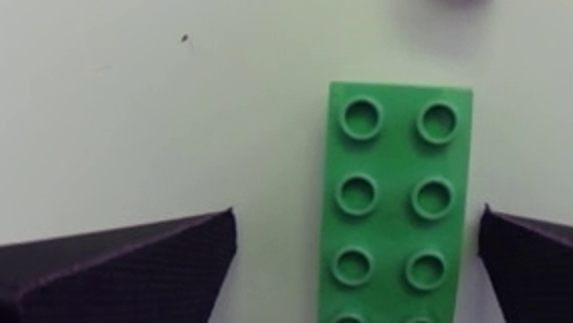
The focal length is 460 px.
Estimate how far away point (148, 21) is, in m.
0.12
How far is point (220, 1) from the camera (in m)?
0.12
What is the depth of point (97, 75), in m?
0.12
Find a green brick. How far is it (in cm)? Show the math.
Location: (396, 186)
Edge pixels: (323, 214), (462, 222)
Span in pixels = sqrt((462 - 323)^2 + (222 - 214)^2) = 139 px
Physical span: about 3.0 cm
Depth = focal length * physical span / span in pixels = 460 * 3.0 / 139 = 9.9 cm
